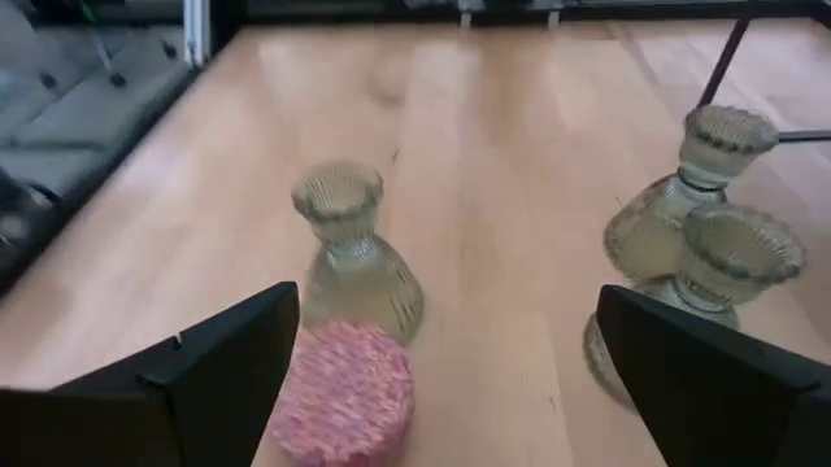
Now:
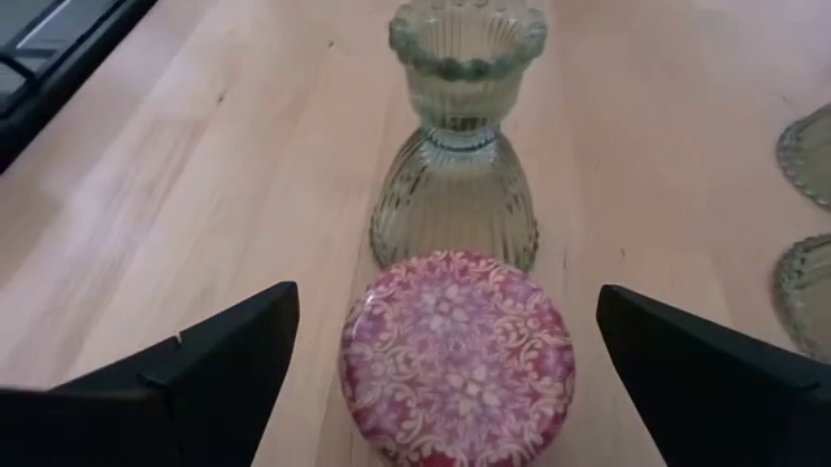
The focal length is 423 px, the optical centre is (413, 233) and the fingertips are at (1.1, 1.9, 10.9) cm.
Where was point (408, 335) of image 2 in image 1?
[308, 377]
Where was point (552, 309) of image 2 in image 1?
[403, 356]
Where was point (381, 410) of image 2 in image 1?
[284, 424]
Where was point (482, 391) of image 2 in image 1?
[350, 409]
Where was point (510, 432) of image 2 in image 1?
[364, 434]
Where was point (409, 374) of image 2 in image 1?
[305, 401]
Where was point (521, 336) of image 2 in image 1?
[379, 374]
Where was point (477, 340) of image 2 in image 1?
[351, 378]
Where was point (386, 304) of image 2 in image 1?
[298, 358]
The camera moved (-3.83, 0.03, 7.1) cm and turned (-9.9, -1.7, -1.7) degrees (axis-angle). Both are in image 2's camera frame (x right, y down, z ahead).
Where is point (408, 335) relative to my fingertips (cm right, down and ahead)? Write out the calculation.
Same point in image 1: (308, 377)
Lens distortion: small
With the camera's turn undone = (308, 377) rotated by (9.9, 1.7, 1.7) degrees = (322, 296)
Shift in x = 322 - 408 = -86 px
Pixels from centre = 322 - 413 = -91 px
Depth = (focal length × move right - pixels from centre × move ahead) / shift = (423 × (-3.83) - (-91) × 7.1) / (-86) = (-1620.09 - (-646.1)) / (-86) = -973.99 / (-86) = 11.3 cm
Right of the camera = (x - centre x) × depth / focal length = (408 - 413) × 11.3 / 423 = -0.1 cm
Down from the camera = (y - centre y) × depth / focal length = (335 - 233) × 11.3 / 423 = 2.7 cm
From the fingertips = (right, down, depth) - fingertips = (-0.1, 2.7, 11.3) - (1.1, 1.9, 10.9) = (-1.2, 0.8, 0.4) cm
Between the fingers? yes
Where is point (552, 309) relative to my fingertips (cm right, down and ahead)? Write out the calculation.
Same point in image 1: (403, 356)
Lens distortion: small
With the camera's turn undone = (403, 356) rotated by (9.9, 1.7, 1.7) degrees = (413, 280)
Shift in x = 413 - 552 = -139 px
Pixels from centre = 413 - 413 = 0 px
Depth = (focal length × move right - pixels from centre × move ahead) / shift = (423 × (-3.83) - 0 × 7.1) / (-139) = (-1620.09 - 0) / (-139) = -1620.09 / (-139) = 11.7 cm
Right of the camera = (x - centre x) × depth / focal length = (552 - 413) × 11.7 / 423 = 3.8 cm
Down from the camera = (y - centre y) × depth / focal length = (309 - 233) × 11.7 / 423 = 2.1 cm
From the fingertips = (right, down, depth) - fingertips = (3.8, 2.1, 11.7) - (1.1, 1.9, 10.9) = (2.7, 0.2, 0.8) cm
Between the fingers? maybe
